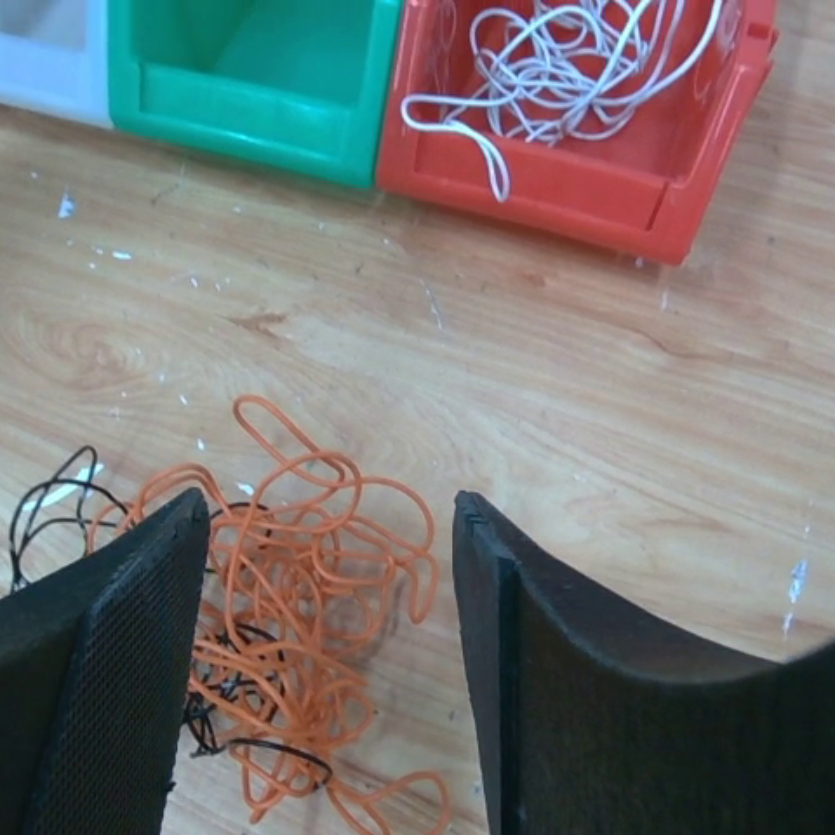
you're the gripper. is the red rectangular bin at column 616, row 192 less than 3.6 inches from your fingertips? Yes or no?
no
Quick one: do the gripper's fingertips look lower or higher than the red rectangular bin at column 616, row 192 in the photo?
lower
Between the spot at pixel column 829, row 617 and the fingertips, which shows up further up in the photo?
the fingertips
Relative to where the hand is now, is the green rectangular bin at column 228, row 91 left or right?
left
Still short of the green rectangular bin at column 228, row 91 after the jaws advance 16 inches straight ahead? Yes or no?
no
